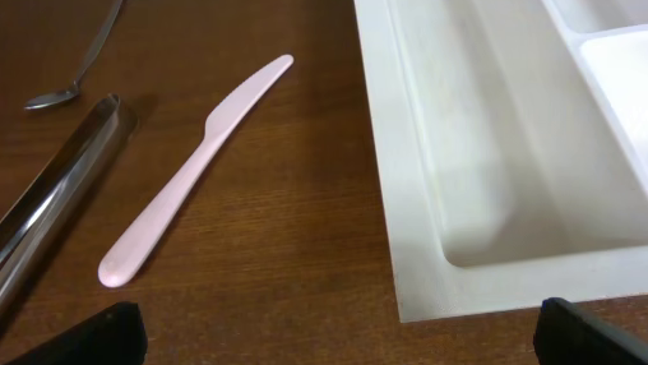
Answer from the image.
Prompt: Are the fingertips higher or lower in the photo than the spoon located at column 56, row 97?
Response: Lower

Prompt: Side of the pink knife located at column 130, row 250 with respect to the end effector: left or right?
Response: Left

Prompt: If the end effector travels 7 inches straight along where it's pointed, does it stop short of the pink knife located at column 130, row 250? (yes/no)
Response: No

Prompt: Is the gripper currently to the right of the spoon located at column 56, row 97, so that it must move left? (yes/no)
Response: Yes

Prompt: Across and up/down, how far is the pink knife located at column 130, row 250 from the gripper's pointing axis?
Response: Left by 4.4 inches, down by 2.3 inches

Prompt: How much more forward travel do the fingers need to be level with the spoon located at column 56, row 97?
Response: 8.6 inches

